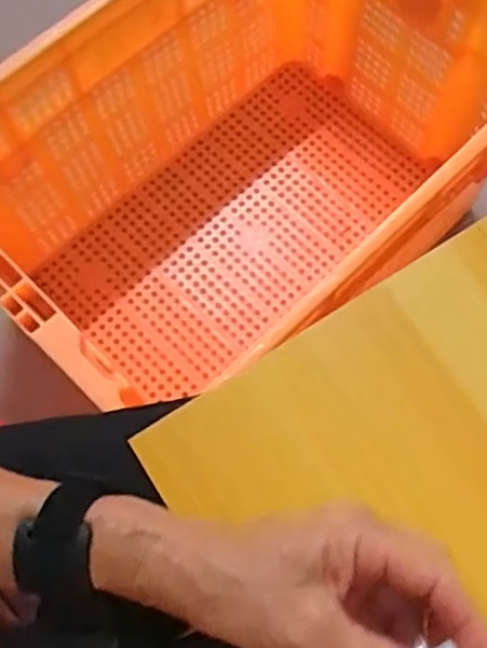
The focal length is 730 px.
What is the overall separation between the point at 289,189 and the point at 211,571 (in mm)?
780

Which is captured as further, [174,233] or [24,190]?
[174,233]

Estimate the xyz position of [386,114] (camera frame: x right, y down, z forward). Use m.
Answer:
(0.199, -0.292, 1.001)

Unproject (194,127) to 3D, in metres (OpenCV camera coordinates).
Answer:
(-0.069, -0.284, 1.053)

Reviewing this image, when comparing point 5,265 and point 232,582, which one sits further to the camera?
point 5,265

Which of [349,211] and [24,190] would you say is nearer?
[24,190]

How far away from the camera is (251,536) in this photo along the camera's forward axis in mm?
303

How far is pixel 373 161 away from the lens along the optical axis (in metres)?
1.014

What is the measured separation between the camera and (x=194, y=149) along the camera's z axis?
3.393ft

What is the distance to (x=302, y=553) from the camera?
29.8 centimetres

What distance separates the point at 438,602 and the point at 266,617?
2.90 inches

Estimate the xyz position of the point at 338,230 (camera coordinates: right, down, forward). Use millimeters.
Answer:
(130, -128, 984)

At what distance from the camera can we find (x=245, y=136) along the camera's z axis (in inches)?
41.37

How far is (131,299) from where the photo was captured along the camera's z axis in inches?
38.41

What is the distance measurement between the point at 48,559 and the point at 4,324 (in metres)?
0.800

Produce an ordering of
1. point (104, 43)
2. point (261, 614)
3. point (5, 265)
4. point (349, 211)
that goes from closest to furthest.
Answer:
1. point (261, 614)
2. point (5, 265)
3. point (104, 43)
4. point (349, 211)

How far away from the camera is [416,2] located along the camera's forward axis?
0.833 m

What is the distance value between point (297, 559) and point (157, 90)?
0.773 meters

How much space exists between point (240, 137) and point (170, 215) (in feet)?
0.519

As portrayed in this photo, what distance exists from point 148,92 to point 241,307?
30.2 cm

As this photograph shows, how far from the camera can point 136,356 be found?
0.945 meters

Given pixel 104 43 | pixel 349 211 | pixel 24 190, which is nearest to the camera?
pixel 104 43

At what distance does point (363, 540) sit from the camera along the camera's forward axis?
300 millimetres
